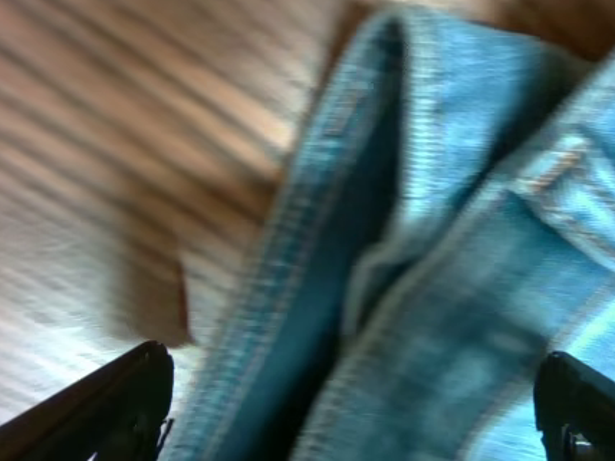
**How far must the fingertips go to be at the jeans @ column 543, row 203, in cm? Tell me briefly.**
The jeans @ column 543, row 203 lies roughly 5 cm from the fingertips.

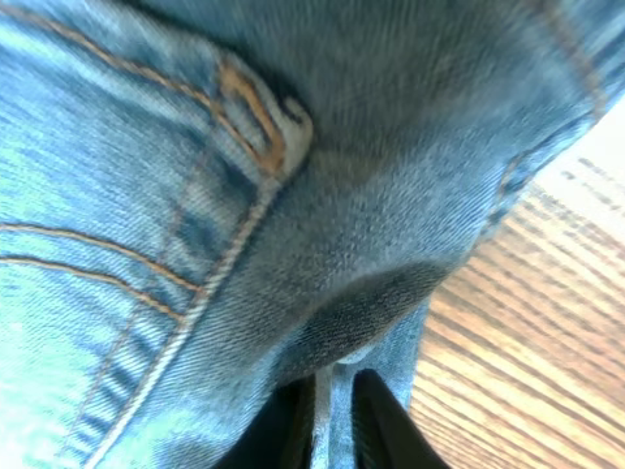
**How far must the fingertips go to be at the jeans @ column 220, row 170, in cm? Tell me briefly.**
The jeans @ column 220, row 170 lies roughly 6 cm from the fingertips.

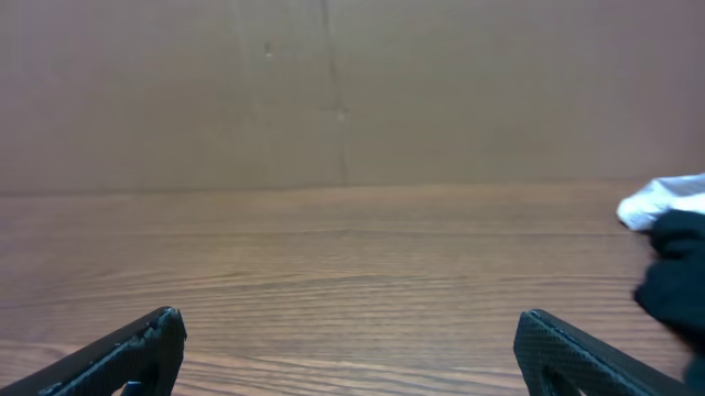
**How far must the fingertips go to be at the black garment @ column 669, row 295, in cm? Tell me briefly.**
The black garment @ column 669, row 295 lies roughly 35 cm from the fingertips.

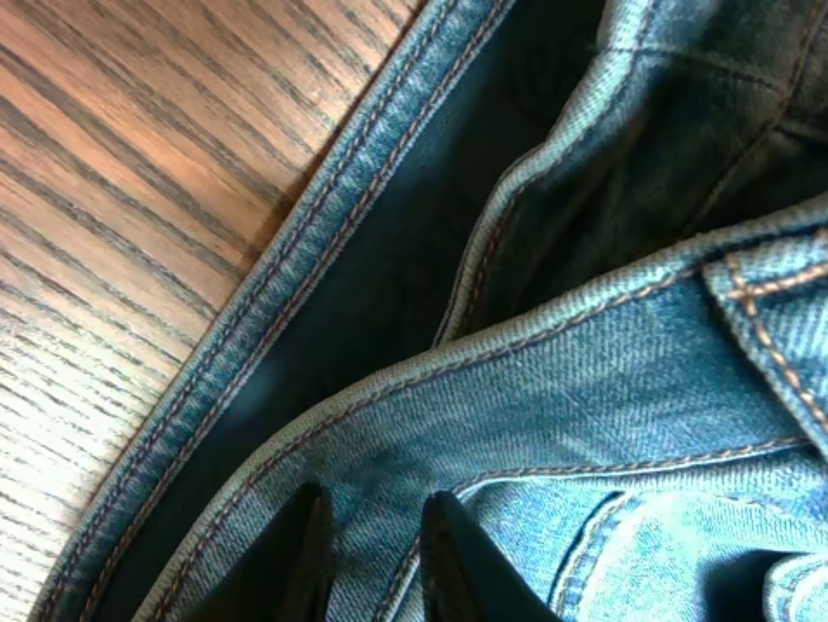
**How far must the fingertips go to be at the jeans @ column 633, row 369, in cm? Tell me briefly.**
The jeans @ column 633, row 369 lies roughly 5 cm from the fingertips.

